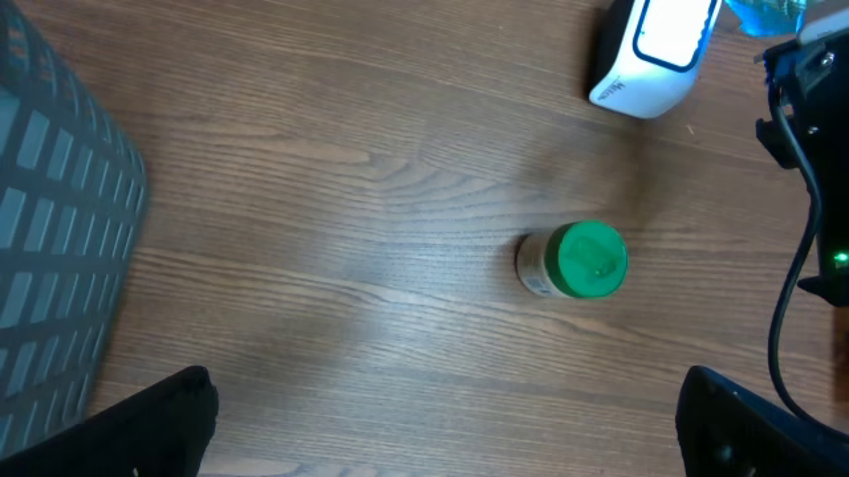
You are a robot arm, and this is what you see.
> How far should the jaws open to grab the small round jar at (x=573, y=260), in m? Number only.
0.061
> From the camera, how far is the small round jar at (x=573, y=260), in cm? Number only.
35.2
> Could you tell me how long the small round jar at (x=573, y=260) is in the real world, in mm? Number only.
103
